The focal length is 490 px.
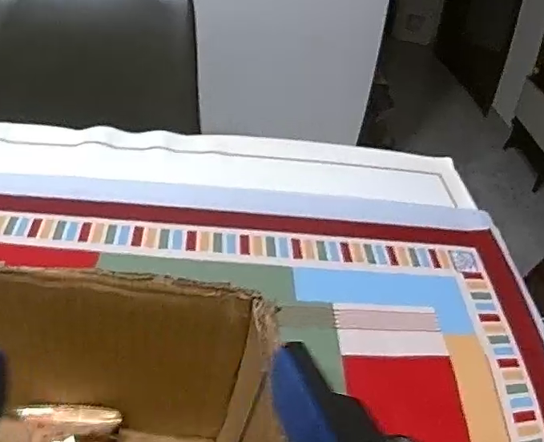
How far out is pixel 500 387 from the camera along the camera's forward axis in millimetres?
377

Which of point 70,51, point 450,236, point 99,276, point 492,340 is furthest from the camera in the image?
point 70,51

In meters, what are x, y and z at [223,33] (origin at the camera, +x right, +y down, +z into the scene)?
(-0.108, -0.479, 1.203)

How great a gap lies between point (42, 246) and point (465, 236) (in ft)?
1.432

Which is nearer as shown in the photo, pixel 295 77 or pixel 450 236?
pixel 450 236

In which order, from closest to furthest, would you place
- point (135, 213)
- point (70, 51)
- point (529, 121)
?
point (135, 213) < point (70, 51) < point (529, 121)

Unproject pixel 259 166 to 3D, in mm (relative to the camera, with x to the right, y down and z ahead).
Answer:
(-14, -60, 555)

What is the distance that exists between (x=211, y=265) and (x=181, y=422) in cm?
16.7

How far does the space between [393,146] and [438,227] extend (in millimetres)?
1672

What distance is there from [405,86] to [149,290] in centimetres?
272.0

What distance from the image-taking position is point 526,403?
0.366m

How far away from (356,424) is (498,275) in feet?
1.475

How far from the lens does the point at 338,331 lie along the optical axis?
396 mm

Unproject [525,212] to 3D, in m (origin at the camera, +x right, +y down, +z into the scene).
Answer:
(1.107, -0.031, 1.935)

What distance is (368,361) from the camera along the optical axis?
0.379 metres

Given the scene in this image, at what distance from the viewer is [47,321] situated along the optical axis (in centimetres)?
21.8

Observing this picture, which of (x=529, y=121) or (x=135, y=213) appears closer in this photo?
(x=135, y=213)

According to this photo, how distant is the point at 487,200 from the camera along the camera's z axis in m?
1.947

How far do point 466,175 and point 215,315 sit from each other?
6.757 feet

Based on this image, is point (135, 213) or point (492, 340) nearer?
point (492, 340)

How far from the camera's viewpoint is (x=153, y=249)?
0.429 meters

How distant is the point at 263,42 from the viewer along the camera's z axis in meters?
1.228

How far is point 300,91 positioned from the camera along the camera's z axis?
1.329 metres
